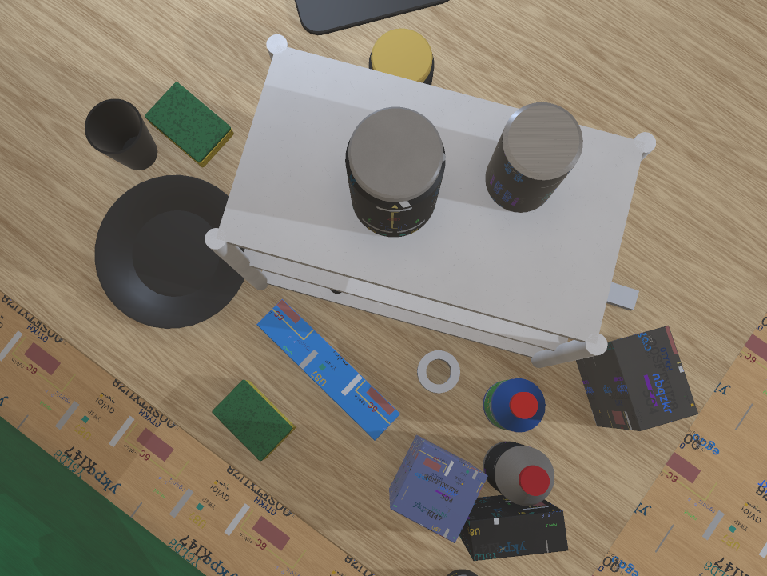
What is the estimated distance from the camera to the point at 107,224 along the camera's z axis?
40.80 inches

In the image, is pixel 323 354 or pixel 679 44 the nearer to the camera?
pixel 323 354

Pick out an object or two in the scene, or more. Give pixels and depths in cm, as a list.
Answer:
- bottle [518, 472]: 85.2 cm

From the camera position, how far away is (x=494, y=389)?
0.963 meters

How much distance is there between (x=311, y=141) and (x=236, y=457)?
1.448ft

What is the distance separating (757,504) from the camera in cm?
158.9

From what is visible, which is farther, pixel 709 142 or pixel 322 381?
pixel 709 142

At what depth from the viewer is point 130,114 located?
3.299ft

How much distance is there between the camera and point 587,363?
0.977m

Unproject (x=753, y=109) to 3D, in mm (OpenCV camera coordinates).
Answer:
(496, -240, 1077)

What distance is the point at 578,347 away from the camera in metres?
0.781

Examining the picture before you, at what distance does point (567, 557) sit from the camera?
0.996 meters

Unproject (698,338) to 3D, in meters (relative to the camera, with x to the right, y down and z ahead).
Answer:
(0.406, 0.065, 1.034)

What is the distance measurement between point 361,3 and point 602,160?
47.4 cm

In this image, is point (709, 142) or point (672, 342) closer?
point (672, 342)

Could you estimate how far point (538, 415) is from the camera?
92.4cm

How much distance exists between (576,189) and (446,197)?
0.126m

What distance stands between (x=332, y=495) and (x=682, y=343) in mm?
487
